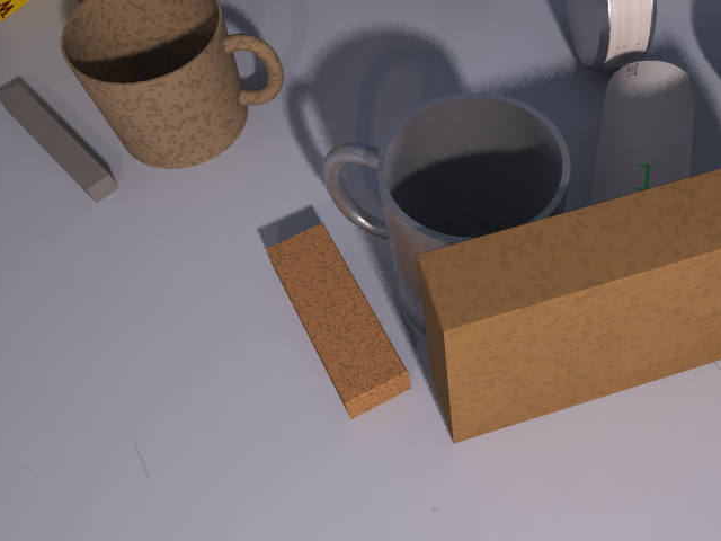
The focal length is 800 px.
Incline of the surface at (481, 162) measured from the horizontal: 90 degrees
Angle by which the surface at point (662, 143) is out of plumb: 74 degrees
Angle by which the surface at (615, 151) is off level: 41 degrees
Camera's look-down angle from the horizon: 57 degrees
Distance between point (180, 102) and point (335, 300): 15cm
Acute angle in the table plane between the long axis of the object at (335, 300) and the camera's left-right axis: 65 degrees
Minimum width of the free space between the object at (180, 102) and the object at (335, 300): 10cm
